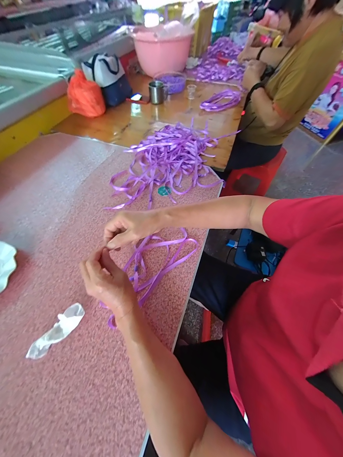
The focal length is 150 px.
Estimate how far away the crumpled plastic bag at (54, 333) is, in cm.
32.1
